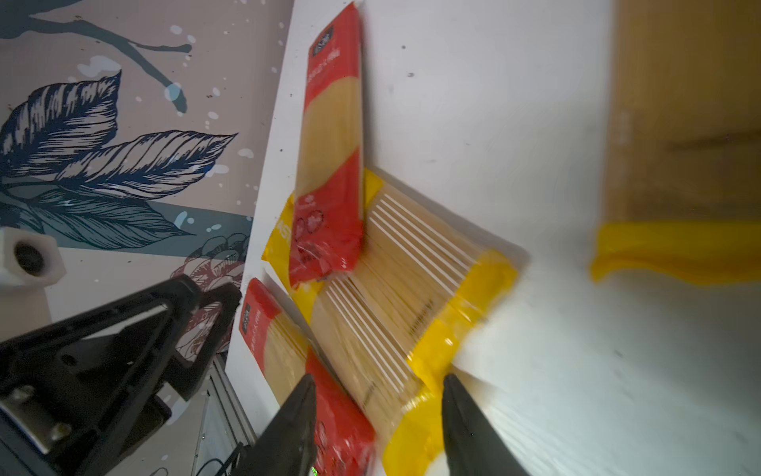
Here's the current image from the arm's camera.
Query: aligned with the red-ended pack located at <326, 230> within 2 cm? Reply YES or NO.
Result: NO
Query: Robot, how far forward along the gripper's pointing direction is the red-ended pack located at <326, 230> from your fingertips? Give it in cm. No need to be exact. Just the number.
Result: 14
